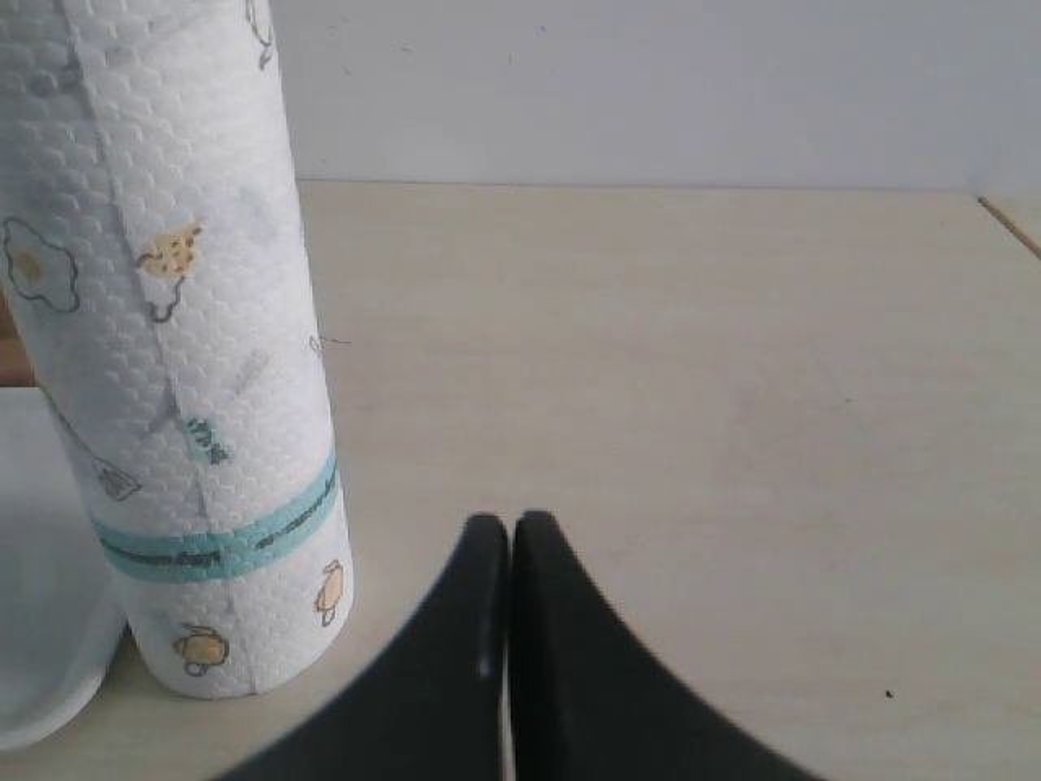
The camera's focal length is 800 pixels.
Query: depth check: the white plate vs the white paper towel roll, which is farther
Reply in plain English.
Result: The white plate.
